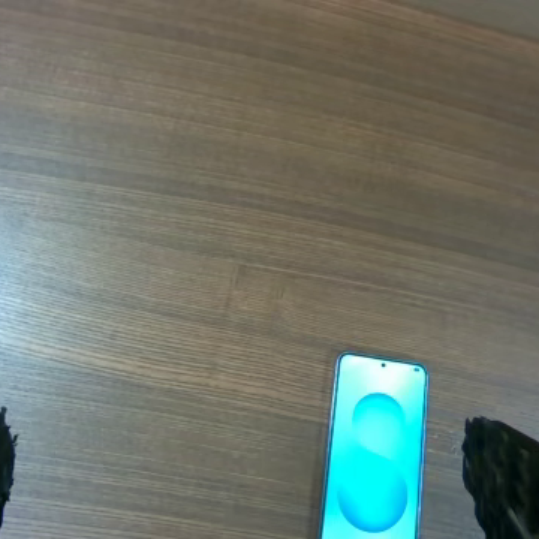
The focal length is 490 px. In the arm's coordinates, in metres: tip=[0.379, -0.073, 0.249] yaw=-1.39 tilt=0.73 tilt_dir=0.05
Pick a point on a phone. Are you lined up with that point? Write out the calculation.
Phone: pixel (378, 412)
Where the gripper would land if lowered vertically: (202, 413)
Error right in the picture: about 0.127 m
Error up in the picture: about 0.001 m
Picture right, in the arm's axes = (cos(yaw), sin(yaw)) = (cos(-1.39), sin(-1.39)) = (0.180, -0.984)
Picture up, in the arm's axes = (-sin(yaw), cos(yaw)) = (0.984, 0.180)
Move = error right * picture right + error up * picture up = 0.127 * (0.180, -0.984) + 0.001 * (0.984, 0.180) = (0.024, -0.125) m
Goal = tip + move = (0.379, -0.073) + (0.024, -0.125) = (0.403, -0.198) m
Distance to move = sqrt(0.024^2 + (-0.125)^2) = 0.127 m
Lined up (within 0.02 m)? 0.127 >= 0.02, so no
